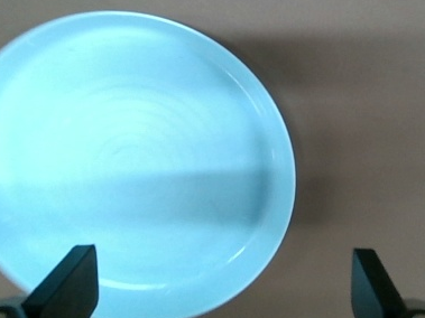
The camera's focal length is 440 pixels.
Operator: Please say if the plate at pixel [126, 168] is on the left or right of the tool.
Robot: Left.
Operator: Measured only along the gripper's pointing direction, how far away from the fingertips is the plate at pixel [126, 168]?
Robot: 8.8 centimeters.
